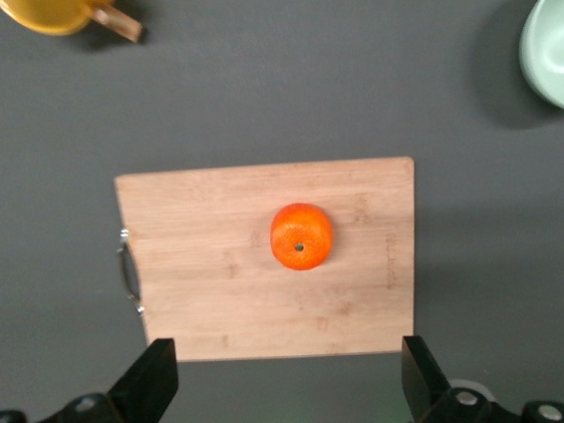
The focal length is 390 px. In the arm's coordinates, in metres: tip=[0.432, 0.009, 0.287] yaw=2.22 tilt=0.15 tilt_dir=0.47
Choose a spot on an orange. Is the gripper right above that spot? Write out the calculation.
Orange: at (302, 235)
Where the gripper would land: (310, 223)
Error right in the picture ≈ -0.008 m
Error up in the picture ≈ -0.011 m
Picture right, in the arm's axes = (cos(yaw), sin(yaw)) = (cos(2.22), sin(2.22)) = (-0.605, 0.797)
Picture up, in the arm's axes = (-sin(yaw), cos(yaw)) = (-0.797, -0.605)
Move = error right × picture right + error up × picture up = -0.008 × (-0.605, 0.797) + (-0.011) × (-0.797, -0.605) = (0.014, 0.000) m
Goal = tip + move = (0.432, 0.009) + (0.014, 0.000) = (0.446, 0.009) m
Length of the move = √(0.014² + 0.000²) = 0.014 m
Lined up (within 0.02 m)? 0.014 < 0.02, so yes
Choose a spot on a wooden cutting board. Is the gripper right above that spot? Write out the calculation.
Wooden cutting board: at (217, 293)
Where the gripper would land: (310, 223)
Error right in the picture ≈ -0.116 m
Error up in the picture ≈ -0.098 m
Picture right, in the arm's axes = (cos(yaw), sin(yaw)) = (cos(2.22), sin(2.22)) = (-0.605, 0.797)
Picture up, in the arm's axes = (-sin(yaw), cos(yaw)) = (-0.797, -0.605)
Move = error right × picture right + error up × picture up = -0.116 × (-0.605, 0.797) + (-0.098) × (-0.797, -0.605) = (0.148, -0.033) m
Goal = tip + move = (0.432, 0.009) + (0.148, -0.033) = (0.580, -0.024) m
Length of the move = √(0.148² + (-0.033)²) = 0.152 m
Lined up (within 0.02 m)? 0.152 ≥ 0.02, so no
